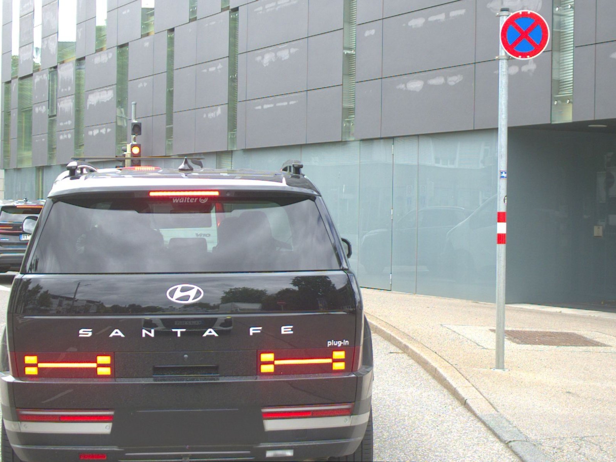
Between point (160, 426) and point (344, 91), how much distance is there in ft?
65.2

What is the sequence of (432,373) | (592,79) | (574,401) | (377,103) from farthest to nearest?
(377,103), (592,79), (432,373), (574,401)

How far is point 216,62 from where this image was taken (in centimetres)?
3163

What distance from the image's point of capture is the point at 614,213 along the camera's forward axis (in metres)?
21.7

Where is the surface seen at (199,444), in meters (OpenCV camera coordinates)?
(-0.49, 0.96, 5.97)

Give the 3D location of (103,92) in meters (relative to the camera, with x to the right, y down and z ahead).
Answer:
(-6.16, -4.12, 39.58)

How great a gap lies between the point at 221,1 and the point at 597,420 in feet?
76.5

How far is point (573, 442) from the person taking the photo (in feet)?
27.7

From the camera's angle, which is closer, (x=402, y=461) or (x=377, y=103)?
(x=402, y=461)

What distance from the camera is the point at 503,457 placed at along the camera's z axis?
8.06m

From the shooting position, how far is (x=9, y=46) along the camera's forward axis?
182ft

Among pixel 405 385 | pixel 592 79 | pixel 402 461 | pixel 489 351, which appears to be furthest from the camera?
pixel 592 79

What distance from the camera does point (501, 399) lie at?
9918 mm

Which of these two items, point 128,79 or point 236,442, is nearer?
point 236,442

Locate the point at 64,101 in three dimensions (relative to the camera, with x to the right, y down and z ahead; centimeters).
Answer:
(-809, -429, 4368)

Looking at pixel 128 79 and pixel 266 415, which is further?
pixel 128 79

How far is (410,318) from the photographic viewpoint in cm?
1661

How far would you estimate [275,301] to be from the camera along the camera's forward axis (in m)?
5.96

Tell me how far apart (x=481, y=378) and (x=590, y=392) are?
3.13 ft

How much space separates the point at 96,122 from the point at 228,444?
3461 cm

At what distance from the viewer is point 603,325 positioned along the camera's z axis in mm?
17148

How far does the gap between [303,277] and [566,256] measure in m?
15.8

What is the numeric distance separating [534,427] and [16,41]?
49.5m
